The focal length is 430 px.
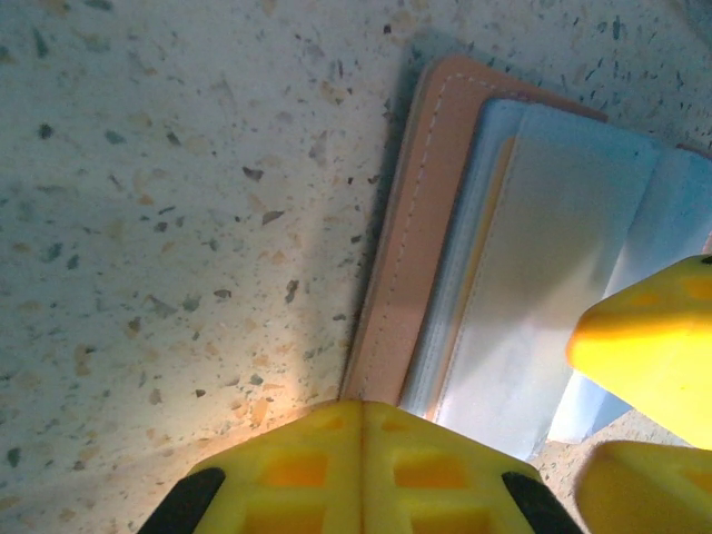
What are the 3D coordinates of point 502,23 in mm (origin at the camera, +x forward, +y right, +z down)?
(82, 28, -46)

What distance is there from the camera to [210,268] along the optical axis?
67 mm

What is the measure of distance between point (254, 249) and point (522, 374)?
0.256ft

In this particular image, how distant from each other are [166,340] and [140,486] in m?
0.028

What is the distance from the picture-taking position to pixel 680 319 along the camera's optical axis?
0.088 meters

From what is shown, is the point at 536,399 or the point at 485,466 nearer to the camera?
the point at 485,466

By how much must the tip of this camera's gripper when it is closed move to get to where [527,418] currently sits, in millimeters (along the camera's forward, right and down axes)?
(28, 47, 9)

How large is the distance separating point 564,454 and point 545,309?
0.341 feet

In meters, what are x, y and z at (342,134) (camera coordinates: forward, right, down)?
(0.071, -0.002, -0.022)

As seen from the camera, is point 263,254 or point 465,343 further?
point 465,343

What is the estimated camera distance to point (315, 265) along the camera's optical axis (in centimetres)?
7.7

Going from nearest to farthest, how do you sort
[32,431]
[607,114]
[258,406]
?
[32,431]
[258,406]
[607,114]

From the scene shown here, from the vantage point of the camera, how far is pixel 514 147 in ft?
0.260

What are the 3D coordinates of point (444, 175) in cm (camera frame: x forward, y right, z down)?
(7.8, 1.6, -1.6)

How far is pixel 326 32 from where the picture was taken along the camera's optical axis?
0.064m

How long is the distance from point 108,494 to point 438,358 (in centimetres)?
6.5

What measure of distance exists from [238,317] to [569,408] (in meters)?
0.113

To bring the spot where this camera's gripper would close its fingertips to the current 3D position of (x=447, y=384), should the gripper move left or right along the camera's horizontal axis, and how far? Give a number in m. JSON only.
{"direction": "right", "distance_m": 0.019}

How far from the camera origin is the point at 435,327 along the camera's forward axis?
0.088 meters

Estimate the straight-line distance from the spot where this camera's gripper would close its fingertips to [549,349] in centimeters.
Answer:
5.5

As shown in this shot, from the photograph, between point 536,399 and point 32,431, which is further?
point 536,399

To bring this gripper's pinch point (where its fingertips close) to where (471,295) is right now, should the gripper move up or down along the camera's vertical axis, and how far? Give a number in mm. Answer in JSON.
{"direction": "up", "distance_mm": 28}

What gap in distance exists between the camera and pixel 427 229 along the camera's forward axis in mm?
81

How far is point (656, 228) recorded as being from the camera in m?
0.123

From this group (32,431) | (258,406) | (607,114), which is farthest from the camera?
(607,114)

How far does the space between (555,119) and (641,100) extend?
57 mm

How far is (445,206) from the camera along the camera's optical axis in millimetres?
80
